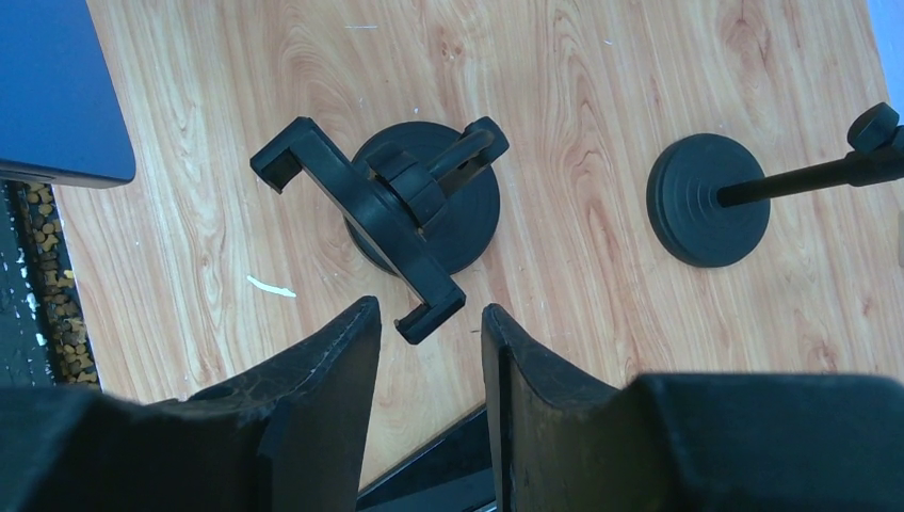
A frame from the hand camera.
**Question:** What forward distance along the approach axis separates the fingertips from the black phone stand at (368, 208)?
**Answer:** 13 millimetres

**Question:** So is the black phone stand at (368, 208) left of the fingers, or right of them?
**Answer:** Left

